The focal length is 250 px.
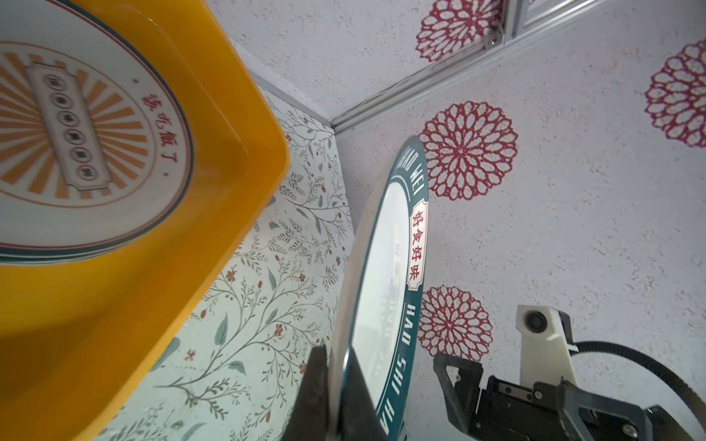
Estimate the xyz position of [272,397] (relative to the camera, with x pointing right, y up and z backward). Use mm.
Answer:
(-77, -220, -322)

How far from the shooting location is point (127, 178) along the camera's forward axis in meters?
0.205

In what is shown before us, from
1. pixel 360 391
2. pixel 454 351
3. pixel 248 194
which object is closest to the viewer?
pixel 360 391

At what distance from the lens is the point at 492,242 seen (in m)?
0.533

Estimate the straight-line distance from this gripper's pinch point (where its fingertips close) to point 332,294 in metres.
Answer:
0.403

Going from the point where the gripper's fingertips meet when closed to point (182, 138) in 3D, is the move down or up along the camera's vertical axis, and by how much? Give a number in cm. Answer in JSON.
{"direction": "up", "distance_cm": 12.4}

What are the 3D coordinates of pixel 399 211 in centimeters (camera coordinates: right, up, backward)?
(4.6, 0.5, -17.2)

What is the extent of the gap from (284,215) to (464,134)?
0.446m

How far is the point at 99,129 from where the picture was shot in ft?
0.649

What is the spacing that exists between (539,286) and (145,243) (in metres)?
0.656

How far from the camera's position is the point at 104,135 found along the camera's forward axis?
0.199 meters

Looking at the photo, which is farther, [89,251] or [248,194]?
[248,194]

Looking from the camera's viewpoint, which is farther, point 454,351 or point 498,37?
point 454,351

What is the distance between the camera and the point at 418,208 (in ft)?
0.635

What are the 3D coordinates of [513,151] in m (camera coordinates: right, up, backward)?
(0.380, 0.133, -0.514)

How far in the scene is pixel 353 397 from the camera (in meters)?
0.066

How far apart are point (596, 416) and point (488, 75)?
1.884 feet

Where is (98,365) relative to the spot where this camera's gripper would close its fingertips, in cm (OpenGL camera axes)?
(-15.9, -4.4, -7.4)

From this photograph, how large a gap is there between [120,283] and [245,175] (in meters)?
0.181

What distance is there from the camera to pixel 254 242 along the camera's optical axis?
13.94 inches

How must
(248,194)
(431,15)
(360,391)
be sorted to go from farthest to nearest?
(431,15) > (248,194) > (360,391)

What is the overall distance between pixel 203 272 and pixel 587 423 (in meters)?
0.326

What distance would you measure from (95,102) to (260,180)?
0.163m

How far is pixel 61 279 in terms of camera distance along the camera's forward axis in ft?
0.619

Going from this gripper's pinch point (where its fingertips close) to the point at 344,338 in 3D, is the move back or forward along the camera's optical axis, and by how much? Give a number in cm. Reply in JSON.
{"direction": "back", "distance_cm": 1.9}

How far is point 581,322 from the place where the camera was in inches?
18.07

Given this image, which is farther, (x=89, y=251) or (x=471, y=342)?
(x=471, y=342)
